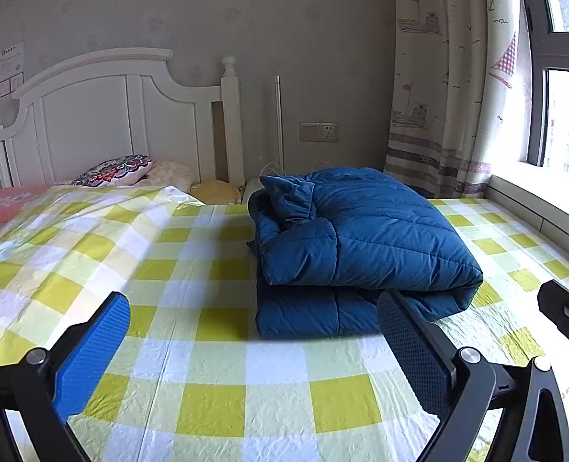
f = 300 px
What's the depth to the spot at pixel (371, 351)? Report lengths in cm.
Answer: Maybe 29.5 cm.
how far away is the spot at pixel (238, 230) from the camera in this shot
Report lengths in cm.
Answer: I'd say 54.4 cm.
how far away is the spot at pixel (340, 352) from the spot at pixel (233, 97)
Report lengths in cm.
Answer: Estimated: 112.4 cm.
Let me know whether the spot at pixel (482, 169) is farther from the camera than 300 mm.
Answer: Yes
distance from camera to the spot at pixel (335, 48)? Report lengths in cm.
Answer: Around 111.1 cm.
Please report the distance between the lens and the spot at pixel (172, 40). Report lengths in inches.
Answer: Around 41.1 in.
